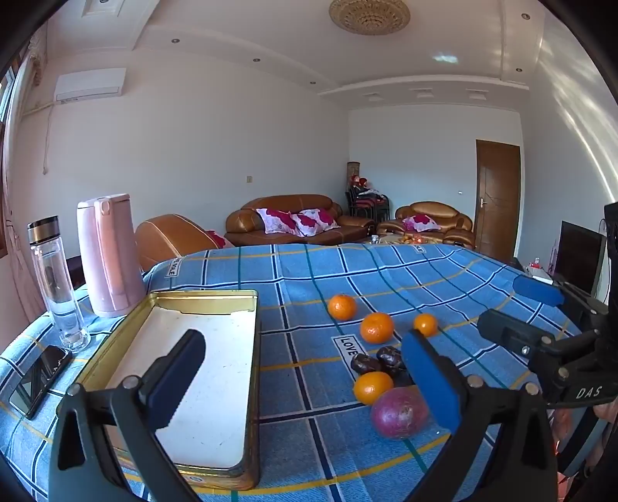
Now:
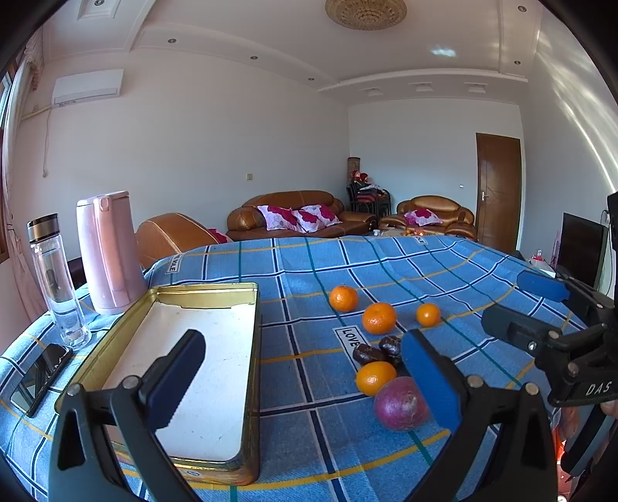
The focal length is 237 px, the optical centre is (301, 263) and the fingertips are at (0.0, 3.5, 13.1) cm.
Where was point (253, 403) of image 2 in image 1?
[254, 411]
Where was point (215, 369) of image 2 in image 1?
[215, 376]
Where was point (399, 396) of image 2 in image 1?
[395, 406]
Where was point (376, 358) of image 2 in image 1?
[373, 368]
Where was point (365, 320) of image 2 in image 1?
[363, 329]
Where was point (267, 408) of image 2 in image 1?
[266, 415]
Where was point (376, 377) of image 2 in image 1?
[373, 387]
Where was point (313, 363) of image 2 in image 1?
[312, 371]
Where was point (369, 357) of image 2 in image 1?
[367, 367]
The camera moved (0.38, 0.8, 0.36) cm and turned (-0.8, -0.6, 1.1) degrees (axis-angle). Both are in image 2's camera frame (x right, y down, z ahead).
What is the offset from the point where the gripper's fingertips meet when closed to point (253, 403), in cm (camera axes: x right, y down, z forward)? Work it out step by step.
Match in image 1: (254, 411)
Lens distortion: too large to triangulate
Depth by eye ≈ 16.9 cm
Right of the camera ≈ -4.0 cm
Down from the camera ≈ 11.6 cm
From the fingertips = (right, down, depth) − fingertips = (-4.0, 11.6, 16.9) − (0.0, 3.5, 13.1) = (-4.0, 8.1, 3.8) cm
Would closing now pinch that exact spot? no
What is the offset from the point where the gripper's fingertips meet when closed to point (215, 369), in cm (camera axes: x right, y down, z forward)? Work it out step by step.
Match in image 1: (215, 376)
Lens distortion: too large to triangulate
Depth by eye ≈ 23.9 cm
Right of the camera ≈ -9.9 cm
Down from the camera ≈ 12.1 cm
From the fingertips = (right, down, depth) − fingertips = (-9.9, 12.1, 23.9) − (0.0, 3.5, 13.1) = (-9.9, 8.6, 10.8) cm
Would closing now pinch that exact spot? no
